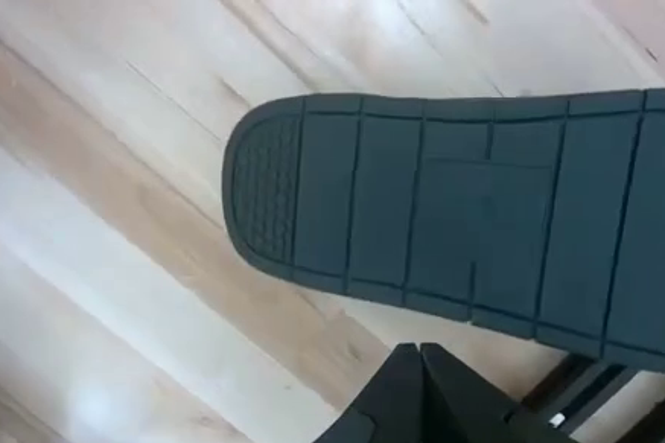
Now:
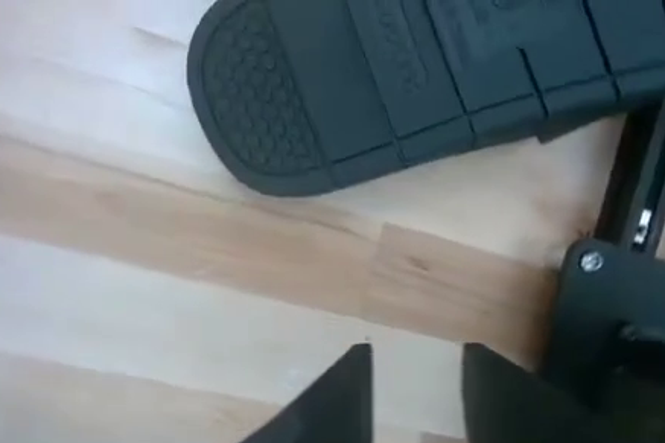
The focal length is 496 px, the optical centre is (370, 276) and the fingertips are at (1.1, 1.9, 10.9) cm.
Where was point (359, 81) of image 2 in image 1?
[340, 221]
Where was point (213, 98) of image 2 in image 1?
[236, 167]
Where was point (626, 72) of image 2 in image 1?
[549, 325]
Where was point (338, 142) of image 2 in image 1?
[306, 254]
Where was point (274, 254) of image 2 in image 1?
[243, 290]
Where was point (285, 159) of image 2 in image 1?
[265, 243]
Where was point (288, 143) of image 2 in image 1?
[272, 234]
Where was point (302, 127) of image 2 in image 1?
[287, 228]
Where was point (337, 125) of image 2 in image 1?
[310, 244]
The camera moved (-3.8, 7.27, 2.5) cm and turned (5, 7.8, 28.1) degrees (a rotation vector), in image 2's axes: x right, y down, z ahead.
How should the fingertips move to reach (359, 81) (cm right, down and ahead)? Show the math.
In image 1: (340, 221)
Lens distortion: small
With the camera's turn undone = (340, 221) rotated by (-5, -7.8, -28.1) degrees = (262, 300)
Parallax in y = 300 - 81 = 219 px
Pixels from centre = 300 - 276 = 24 px
Depth = (focal length * move down - pixels from centre * move ahead) / parallax = (496 * 7.27 - 24 * 2.5) / 219 = (3605.92 - 60) / 219 = 3545.92 / 219 = 16.2 cm
Right of the camera = (x - centre x) * depth / focal length = (359 - 370) * 16.2 / 496 = -0.4 cm
Down from the camera = (y - centre y) * depth / focal length = (81 - 276) * 16.2 / 496 = -6.4 cm
From the fingertips = (right, down, depth) - fingertips = (-0.4, -6.4, 16.2) - (1.1, 1.9, 10.9) = (-1.5, -8.3, 5.3) cm
Is that point where the fingertips would close? no
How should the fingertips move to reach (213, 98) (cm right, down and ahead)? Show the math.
In image 1: (236, 167)
Lens distortion: small
With the camera's turn undone = (236, 167) rotated by (-5, -7.8, -28.1) degrees = (137, 301)
Parallax in y = 301 - 98 = 203 px
Pixels from centre = 301 - 276 = 25 px
Depth = (focal length * move down - pixels from centre * move ahead) / parallax = (496 * 7.27 - 25 * 2.5) / 203 = (3605.92 - 62.5) / 203 = 3543.42 / 203 = 17.5 cm
Right of the camera = (x - centre x) * depth / focal length = (213 - 370) * 17.5 / 496 = -5.5 cm
Down from the camera = (y - centre y) * depth / focal length = (98 - 276) * 17.5 / 496 = -6.3 cm
From the fingertips = (right, down, depth) - fingertips = (-5.5, -6.3, 17.5) - (1.1, 1.9, 10.9) = (-6.6, -8.2, 6.6) cm
Is that point where the fingertips would close? no
